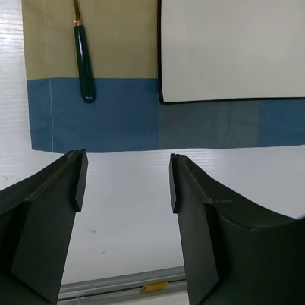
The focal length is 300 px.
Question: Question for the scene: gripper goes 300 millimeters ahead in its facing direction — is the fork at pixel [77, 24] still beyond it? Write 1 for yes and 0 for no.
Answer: 0

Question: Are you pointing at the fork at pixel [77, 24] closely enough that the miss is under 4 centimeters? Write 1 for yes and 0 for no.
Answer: 0

